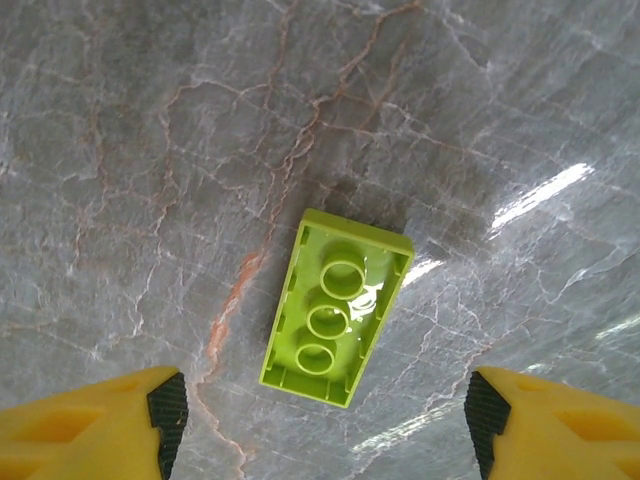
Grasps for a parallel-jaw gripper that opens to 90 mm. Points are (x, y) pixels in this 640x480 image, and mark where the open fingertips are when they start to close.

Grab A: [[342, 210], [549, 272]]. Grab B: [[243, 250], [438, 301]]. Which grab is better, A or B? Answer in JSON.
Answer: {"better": "B", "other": "finger_hits_object"}

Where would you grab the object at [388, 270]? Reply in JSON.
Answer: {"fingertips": [[250, 280], [411, 328]]}

